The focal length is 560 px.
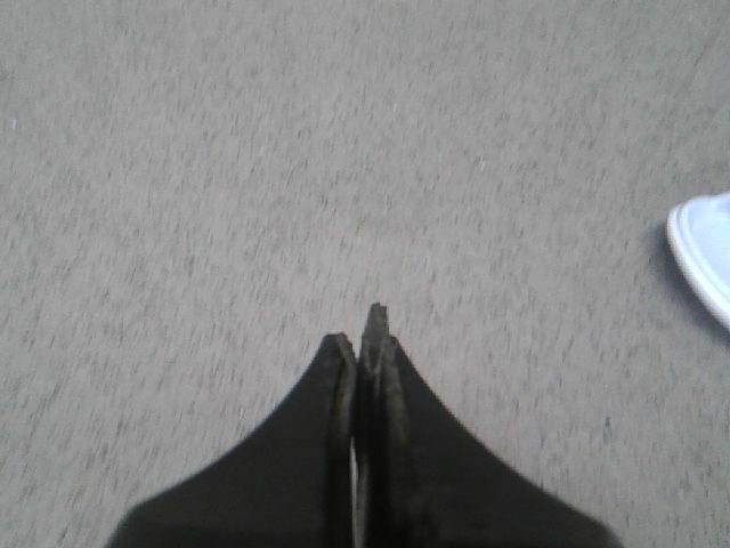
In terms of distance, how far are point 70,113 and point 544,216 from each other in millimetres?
341

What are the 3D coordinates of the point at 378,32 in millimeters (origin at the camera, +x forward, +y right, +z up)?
(451, 10, 173)

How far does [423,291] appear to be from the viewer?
1.021ft

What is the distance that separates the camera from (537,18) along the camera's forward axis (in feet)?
1.483

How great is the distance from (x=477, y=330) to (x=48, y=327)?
233mm

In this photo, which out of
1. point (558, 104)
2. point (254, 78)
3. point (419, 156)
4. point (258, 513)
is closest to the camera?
point (258, 513)

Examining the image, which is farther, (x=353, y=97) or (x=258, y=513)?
(x=353, y=97)

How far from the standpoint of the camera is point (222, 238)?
34.0cm

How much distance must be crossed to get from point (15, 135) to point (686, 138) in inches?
18.12

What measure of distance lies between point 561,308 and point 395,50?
0.245m

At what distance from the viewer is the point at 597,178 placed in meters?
0.354

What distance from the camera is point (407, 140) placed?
0.381 meters

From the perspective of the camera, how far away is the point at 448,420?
8.6cm

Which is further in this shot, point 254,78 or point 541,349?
point 254,78

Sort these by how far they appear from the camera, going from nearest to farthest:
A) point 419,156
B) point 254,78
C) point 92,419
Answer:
1. point 92,419
2. point 419,156
3. point 254,78

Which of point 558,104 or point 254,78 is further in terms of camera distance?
point 254,78

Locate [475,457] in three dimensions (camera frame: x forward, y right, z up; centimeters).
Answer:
(7.5, 1.4, -2.8)

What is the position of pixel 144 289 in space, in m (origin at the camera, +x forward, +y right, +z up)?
(0.321, -0.127, -0.023)

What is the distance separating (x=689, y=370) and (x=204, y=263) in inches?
10.43

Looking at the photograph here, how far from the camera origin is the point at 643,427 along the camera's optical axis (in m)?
0.264

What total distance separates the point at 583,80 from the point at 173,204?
299mm

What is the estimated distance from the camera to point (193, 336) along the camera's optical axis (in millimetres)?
302

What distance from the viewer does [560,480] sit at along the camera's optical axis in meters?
0.253
